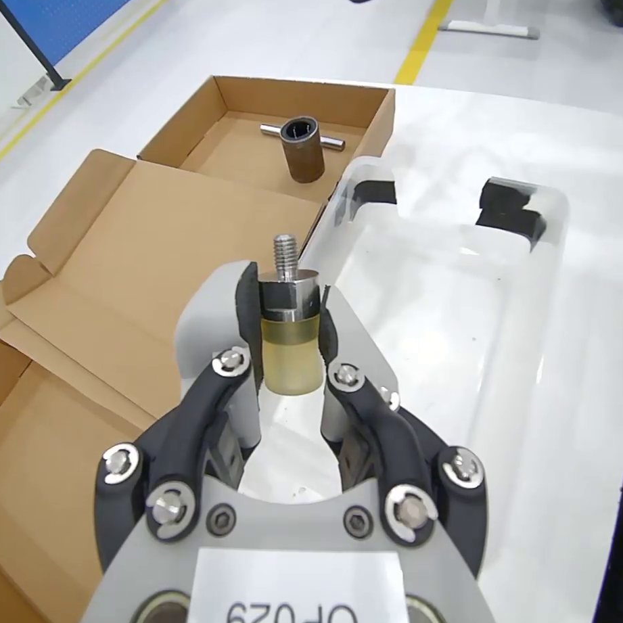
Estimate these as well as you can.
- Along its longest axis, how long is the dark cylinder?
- 8.5 cm
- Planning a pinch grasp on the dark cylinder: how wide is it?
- 4.9 cm
